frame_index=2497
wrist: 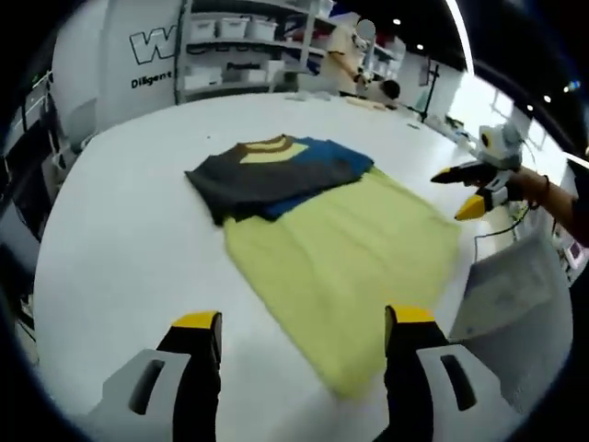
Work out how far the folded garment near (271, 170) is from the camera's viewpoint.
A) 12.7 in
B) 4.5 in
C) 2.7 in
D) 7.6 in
A
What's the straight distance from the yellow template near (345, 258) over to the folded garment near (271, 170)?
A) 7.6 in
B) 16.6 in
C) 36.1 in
A
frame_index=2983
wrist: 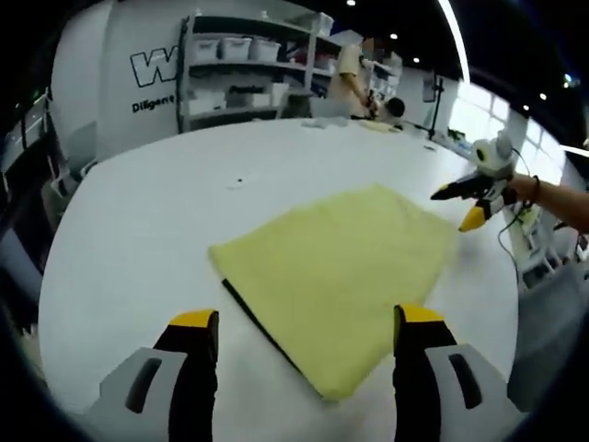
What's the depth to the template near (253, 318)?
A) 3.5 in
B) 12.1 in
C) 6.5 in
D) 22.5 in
C
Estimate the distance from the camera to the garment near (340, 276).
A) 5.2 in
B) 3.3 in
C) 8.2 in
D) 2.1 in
C
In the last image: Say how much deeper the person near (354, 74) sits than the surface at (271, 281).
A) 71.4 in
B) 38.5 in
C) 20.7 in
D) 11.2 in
B
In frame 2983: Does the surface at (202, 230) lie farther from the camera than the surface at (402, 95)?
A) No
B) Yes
A
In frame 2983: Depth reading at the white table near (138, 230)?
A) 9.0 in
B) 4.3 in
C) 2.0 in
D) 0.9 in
A
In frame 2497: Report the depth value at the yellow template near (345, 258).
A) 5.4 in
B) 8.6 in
B
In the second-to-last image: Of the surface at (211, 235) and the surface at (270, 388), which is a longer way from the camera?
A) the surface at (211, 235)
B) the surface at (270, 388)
A
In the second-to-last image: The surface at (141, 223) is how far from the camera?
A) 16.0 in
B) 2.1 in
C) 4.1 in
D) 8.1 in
D
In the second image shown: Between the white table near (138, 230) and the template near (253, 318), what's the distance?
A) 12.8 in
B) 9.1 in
B
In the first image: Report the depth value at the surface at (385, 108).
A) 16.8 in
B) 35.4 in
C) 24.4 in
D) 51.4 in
D
